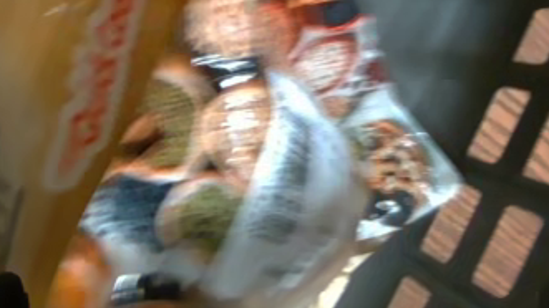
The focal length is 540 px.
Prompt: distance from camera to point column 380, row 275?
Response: 20.1 centimetres

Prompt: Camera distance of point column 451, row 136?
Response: 19.7 centimetres

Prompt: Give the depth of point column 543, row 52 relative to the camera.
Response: 17.8 centimetres

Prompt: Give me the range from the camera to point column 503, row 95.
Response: 18.6 centimetres

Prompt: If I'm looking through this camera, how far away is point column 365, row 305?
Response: 20.2 centimetres

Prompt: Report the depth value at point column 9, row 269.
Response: 11.2 centimetres

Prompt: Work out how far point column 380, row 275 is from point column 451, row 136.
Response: 5.7 centimetres

